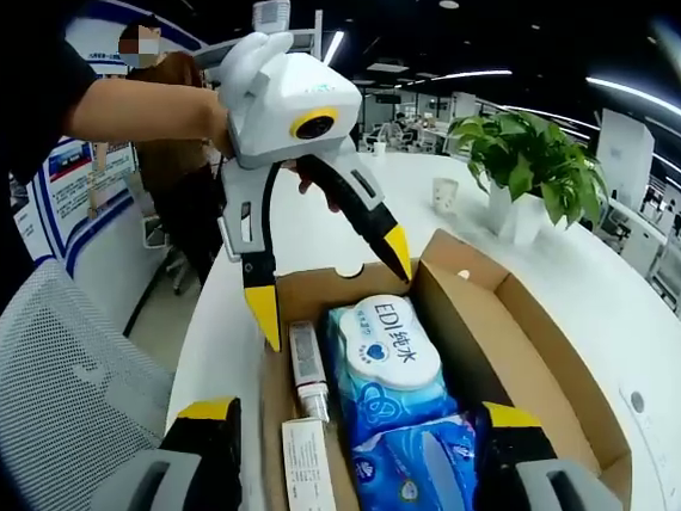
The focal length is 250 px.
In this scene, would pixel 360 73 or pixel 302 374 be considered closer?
pixel 302 374

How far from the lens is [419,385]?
0.526 feet

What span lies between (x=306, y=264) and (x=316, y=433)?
306 millimetres

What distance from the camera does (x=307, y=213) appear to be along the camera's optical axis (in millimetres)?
620

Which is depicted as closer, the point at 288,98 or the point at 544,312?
the point at 288,98

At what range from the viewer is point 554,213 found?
359 millimetres

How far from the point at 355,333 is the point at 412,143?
5.314 m

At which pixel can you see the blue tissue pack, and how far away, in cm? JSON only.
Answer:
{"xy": [412, 487], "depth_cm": 10.3}

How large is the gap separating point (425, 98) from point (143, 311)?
7.005 meters

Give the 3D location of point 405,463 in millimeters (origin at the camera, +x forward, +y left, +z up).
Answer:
(117, -40, -132)

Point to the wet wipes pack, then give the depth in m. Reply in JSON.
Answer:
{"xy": [384, 351], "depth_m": 0.189}

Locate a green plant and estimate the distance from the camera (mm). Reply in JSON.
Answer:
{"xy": [531, 159], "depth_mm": 356}

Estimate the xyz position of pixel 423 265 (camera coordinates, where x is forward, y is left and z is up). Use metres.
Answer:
(0.249, -0.085, -0.009)

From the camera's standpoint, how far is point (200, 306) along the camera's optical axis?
33.8 cm

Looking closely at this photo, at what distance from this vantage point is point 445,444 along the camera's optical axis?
12.3 centimetres

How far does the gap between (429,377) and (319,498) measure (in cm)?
11.7

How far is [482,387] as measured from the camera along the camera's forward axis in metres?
0.145

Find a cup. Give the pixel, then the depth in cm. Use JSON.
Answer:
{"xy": [443, 195], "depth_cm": 59.7}

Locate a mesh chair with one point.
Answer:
(60, 373)

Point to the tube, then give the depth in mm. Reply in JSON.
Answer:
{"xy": [307, 367], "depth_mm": 216}

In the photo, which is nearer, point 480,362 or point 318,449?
point 318,449

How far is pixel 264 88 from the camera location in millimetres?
108

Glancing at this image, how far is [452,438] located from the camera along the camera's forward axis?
128 mm
